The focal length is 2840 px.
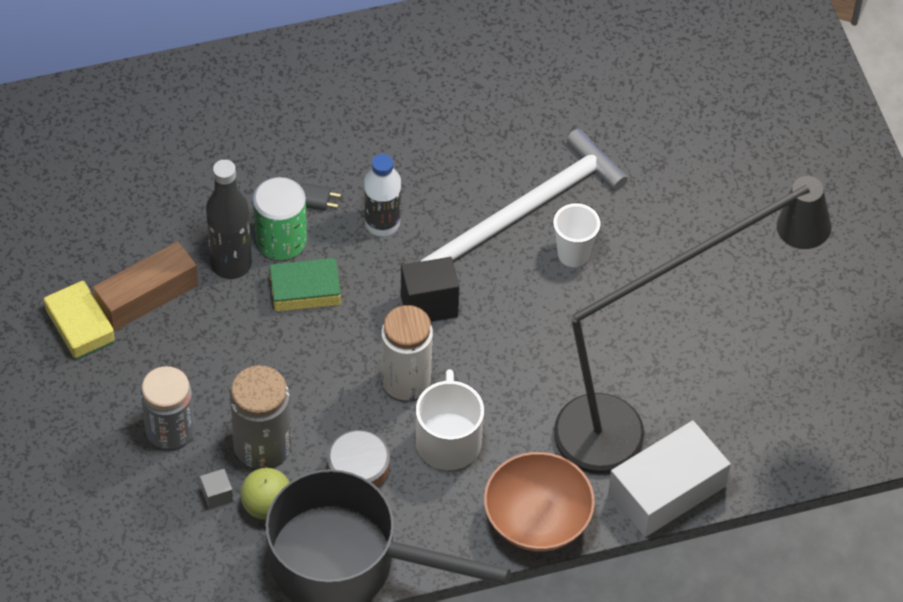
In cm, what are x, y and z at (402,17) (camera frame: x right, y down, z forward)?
(-7.6, -43.7, 437.3)

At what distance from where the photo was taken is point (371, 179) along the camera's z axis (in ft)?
13.311

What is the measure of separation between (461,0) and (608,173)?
0.406 m

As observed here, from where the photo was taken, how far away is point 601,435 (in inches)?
155.45

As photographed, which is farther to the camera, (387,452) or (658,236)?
(658,236)

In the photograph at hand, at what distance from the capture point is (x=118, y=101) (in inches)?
168.17

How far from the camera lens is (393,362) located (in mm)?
3913

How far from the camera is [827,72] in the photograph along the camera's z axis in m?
4.333

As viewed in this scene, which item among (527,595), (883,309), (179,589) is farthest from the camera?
(527,595)

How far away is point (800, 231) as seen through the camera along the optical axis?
3.718m

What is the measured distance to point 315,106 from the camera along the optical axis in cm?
427.4

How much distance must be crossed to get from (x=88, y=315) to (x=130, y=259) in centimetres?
13.5

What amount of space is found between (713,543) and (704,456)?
1.054 metres

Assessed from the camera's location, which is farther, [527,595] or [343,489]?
[527,595]

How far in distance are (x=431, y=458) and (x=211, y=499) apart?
1.012 feet

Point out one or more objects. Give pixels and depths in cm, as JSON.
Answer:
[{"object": "mug", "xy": [449, 424], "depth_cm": 396.9}, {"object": "can", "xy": [279, 218], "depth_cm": 403.0}]

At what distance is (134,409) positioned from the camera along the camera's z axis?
13.042 ft

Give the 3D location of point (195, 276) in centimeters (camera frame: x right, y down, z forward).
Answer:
(-36.7, -3.6, 406.7)
